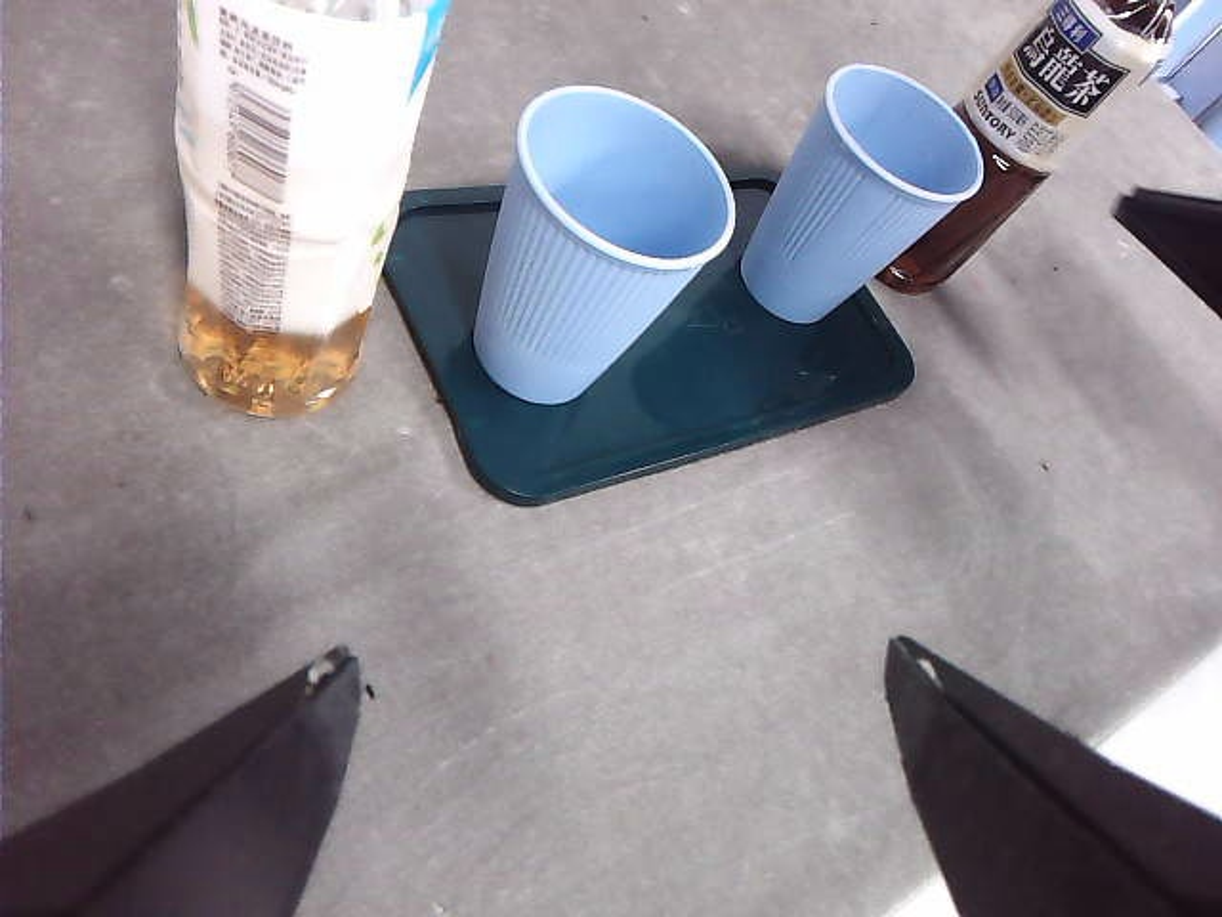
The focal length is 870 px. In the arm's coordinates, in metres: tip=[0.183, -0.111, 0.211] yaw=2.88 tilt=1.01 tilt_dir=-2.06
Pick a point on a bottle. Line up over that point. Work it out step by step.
Bottle: pixel (1089, 48)
Spot straight below the gripper: (417, 893)
Gap right in the image ≈ 0.226 m
Gap up in the image ≈ 0.323 m
Image right, in the arm's axes = (cos(yaw), sin(yaw)) = (cos(2.88), sin(2.88)) = (-0.966, 0.259)
Image up, in the arm's axes = (-sin(yaw), cos(yaw)) = (-0.259, -0.966)
Move = gap right × image right + gap up × image up = 0.226 × (-0.966, 0.259) + 0.323 × (-0.259, -0.966) = (-0.302, -0.253) m
Goal = tip + move = (0.183, -0.111) + (-0.302, -0.253) = (-0.119, -0.364) m
Length of the move = √((-0.302)² + (-0.253)²) = 0.394 m
Lined up already (within 0.02 m)? 0.394 ≥ 0.02, so no
